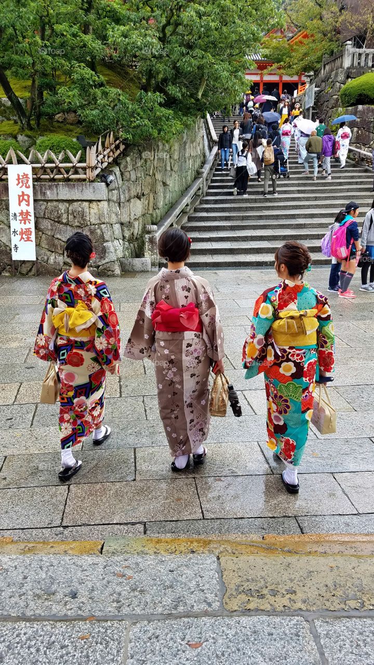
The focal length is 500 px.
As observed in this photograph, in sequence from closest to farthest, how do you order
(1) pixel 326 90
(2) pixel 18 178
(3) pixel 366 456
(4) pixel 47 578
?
(4) pixel 47 578, (3) pixel 366 456, (2) pixel 18 178, (1) pixel 326 90

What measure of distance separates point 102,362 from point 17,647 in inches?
79.2

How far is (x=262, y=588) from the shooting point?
2176 mm

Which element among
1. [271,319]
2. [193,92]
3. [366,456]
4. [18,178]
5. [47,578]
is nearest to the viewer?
[47,578]

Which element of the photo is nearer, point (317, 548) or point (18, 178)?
point (317, 548)

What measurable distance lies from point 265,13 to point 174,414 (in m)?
10.4

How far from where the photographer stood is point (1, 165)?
929 centimetres

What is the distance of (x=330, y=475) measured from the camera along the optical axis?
368 centimetres

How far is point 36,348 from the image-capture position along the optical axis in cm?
361

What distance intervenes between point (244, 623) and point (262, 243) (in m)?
10.7

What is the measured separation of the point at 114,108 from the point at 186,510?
8481 mm

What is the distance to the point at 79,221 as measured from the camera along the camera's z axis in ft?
31.3

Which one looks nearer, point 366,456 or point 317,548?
point 317,548

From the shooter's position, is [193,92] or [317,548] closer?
[317,548]

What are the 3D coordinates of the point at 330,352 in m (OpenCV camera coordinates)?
(0.97, 0.13, 3.38)

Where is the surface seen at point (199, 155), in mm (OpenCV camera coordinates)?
(409, -5944, 16844)

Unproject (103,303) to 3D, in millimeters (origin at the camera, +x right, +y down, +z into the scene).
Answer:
(-591, -203, 3541)

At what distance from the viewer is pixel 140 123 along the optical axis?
30.9 ft

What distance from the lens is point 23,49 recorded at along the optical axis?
9383 millimetres

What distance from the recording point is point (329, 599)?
2094mm

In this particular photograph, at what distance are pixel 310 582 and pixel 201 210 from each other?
12859 millimetres

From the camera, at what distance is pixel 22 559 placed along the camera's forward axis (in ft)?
7.89

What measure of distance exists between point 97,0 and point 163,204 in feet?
14.4
